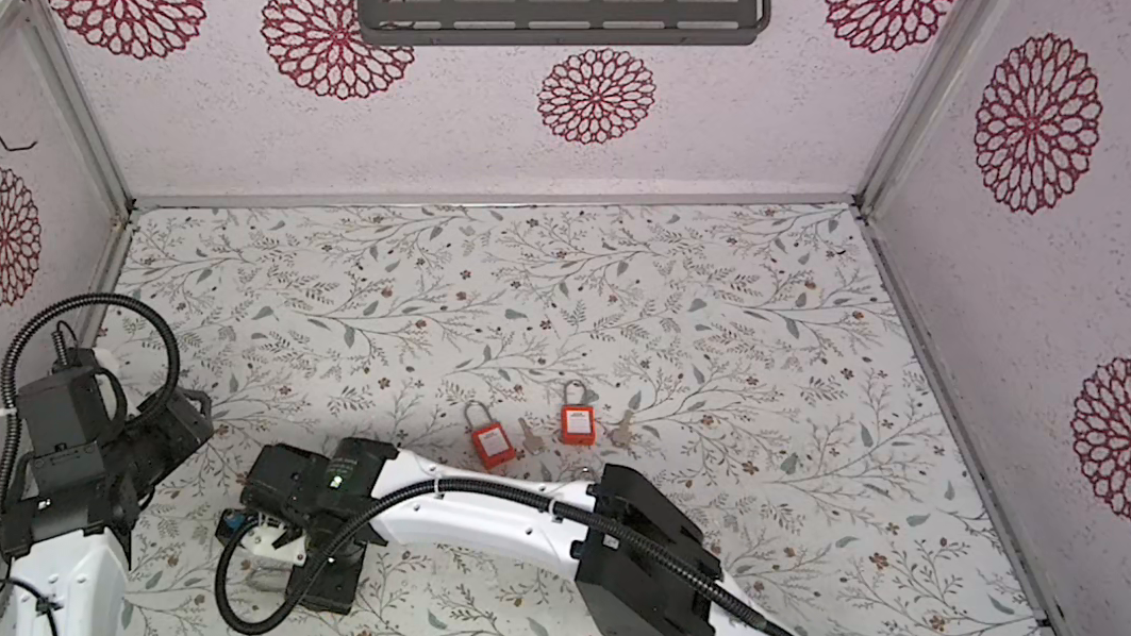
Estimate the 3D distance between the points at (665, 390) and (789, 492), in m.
0.19
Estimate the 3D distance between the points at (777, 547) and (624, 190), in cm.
59.7
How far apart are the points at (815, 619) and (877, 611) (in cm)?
6.8
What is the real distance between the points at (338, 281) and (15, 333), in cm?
55.6
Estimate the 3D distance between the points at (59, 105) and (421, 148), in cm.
50.8
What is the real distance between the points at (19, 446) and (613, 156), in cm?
90.7
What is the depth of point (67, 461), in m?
0.61
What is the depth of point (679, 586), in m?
0.58
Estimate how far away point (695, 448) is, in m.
0.97
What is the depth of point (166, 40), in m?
1.06
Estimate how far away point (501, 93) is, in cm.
113.8
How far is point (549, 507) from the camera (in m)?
0.57
